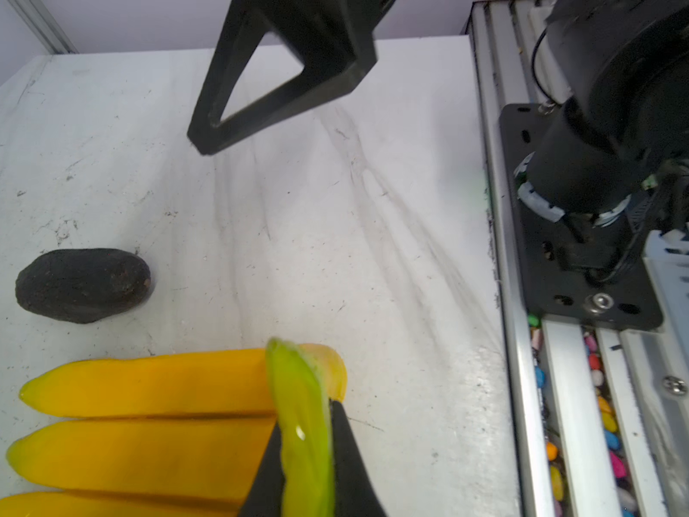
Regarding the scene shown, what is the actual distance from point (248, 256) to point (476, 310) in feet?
0.575

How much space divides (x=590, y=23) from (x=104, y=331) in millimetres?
352

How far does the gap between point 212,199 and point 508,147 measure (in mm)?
273

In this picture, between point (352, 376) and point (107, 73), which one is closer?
point (352, 376)

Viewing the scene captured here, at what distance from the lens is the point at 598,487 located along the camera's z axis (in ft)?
0.544

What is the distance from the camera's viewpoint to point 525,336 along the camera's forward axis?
0.202 meters

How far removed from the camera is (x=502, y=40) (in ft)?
1.191

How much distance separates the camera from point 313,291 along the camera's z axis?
22.0cm

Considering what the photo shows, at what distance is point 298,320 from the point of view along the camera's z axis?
20.9cm

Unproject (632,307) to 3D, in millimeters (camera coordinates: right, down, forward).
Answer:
(177, 28, 200)

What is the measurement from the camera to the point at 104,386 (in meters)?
0.149

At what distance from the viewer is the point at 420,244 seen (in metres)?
0.235

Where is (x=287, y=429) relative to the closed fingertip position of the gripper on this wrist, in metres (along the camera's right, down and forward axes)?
(-0.003, -0.011, -0.024)

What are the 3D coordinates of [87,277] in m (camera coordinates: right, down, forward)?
(-0.180, 0.012, 0.185)

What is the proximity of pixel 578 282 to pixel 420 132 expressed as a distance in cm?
17.7

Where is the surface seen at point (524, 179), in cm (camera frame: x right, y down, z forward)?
(14.1, -5.8, 24.6)

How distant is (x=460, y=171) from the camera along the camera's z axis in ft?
0.883

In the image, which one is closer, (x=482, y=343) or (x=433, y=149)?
(x=482, y=343)

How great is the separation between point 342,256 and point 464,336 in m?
0.099

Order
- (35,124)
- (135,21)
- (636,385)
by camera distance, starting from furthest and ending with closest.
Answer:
(135,21) > (35,124) > (636,385)

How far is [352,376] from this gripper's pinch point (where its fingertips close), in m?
0.100

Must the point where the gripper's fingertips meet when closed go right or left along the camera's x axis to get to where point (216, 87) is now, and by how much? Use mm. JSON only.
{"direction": "left", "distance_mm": 49}

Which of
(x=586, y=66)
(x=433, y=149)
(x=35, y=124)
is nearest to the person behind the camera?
(x=586, y=66)

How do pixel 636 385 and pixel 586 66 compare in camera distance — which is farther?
pixel 636 385

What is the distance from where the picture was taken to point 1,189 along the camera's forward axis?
29.5cm

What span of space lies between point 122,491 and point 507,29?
1.761 ft

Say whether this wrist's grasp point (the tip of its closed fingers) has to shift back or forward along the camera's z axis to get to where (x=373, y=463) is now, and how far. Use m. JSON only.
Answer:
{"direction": "forward", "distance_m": 0.074}
